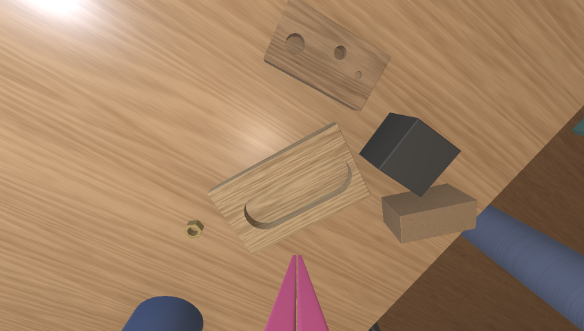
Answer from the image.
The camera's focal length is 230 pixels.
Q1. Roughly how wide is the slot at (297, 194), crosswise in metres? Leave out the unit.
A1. 0.040

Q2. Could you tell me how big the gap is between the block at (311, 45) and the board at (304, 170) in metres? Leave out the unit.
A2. 0.017

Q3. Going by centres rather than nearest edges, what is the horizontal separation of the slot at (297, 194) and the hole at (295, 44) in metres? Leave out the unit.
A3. 0.128

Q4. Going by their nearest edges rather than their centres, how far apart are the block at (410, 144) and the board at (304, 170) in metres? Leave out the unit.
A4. 0.008

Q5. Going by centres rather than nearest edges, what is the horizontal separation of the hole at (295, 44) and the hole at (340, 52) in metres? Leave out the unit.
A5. 0.035

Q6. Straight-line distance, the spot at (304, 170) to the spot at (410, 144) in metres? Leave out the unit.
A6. 0.096

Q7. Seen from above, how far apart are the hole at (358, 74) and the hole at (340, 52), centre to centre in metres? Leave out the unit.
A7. 0.022

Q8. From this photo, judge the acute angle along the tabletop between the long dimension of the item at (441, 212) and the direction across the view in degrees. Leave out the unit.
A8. 11

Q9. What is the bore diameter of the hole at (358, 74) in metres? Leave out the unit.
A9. 0.006

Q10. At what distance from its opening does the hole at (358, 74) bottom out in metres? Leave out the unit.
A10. 0.003

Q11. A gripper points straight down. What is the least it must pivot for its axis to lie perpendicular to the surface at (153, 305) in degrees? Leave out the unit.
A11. 90

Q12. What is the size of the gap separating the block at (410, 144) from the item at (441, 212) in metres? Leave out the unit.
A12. 0.019

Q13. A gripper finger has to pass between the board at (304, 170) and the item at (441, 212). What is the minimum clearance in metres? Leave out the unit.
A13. 0.019

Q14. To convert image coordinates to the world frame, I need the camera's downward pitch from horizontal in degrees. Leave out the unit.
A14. 71

